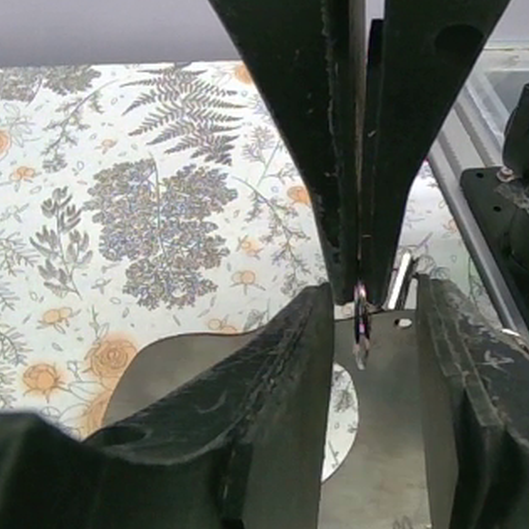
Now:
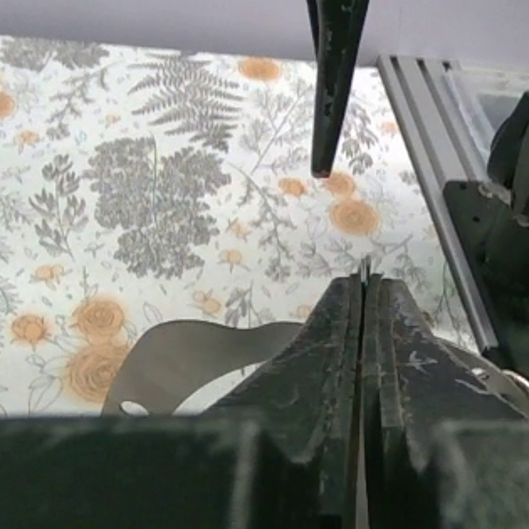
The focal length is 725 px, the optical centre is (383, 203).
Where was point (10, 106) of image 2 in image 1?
[4, 142]
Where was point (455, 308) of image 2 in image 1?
[484, 306]
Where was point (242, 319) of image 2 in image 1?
hidden
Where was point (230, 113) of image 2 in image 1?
[230, 123]
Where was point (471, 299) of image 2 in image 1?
[500, 296]
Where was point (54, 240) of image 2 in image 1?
[59, 281]
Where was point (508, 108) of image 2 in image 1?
[519, 86]
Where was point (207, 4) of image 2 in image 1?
[195, 11]
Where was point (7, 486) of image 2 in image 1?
on the gripper
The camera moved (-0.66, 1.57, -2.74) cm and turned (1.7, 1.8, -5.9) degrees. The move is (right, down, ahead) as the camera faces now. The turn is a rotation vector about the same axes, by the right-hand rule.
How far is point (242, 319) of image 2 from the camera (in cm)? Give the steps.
Same point in image 1: hidden, so can't triangulate
Depth ≈ 46.3 cm
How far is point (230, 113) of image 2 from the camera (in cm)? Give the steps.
Same point in image 1: (230, 123)
Lens distortion: small
Corrected for the turn = (230, 123) rotated by (-1.7, -1.8, 5.9) degrees = (215, 128)
Disparity in x = 215 - 230 = -15 px
Pixels from centre = 215 - 383 = -168 px
Depth = (focal length · move right - pixels from centre · move ahead) / disparity = (725 · (-0.66) - (-168) · (-2.74)) / (-15) = (-478.5 - 460.32) / (-15) = -938.82 / (-15) = 62.6 cm
